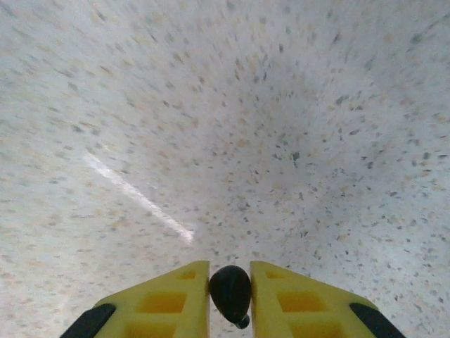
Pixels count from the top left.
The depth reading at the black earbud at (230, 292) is 84 millimeters.
